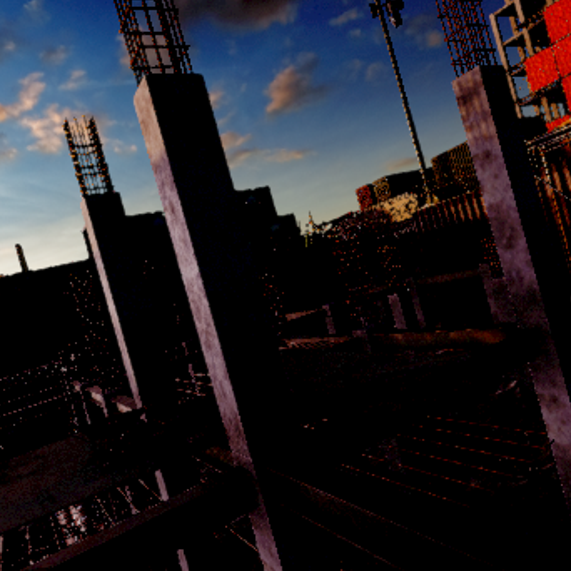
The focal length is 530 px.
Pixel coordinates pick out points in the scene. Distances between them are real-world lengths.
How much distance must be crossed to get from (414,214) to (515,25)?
53335mm

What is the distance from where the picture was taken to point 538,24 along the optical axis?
5888 cm

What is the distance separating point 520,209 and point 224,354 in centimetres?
508

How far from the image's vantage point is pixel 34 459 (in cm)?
958

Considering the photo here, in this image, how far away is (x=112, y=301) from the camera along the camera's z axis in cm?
1006

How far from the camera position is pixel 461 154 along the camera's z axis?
84.7 ft

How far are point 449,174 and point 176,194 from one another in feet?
79.6

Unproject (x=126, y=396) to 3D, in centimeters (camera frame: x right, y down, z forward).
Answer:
(-388, 274, 1421)

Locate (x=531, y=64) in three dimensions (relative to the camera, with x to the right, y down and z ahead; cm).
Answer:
(2903, -2610, 5846)

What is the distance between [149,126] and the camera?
5.77 metres

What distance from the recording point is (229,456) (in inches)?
283

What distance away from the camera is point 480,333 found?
31.0ft

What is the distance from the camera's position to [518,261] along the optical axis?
796cm

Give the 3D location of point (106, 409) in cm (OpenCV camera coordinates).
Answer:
(-448, 315, 1463)

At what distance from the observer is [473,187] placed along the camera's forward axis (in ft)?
84.4
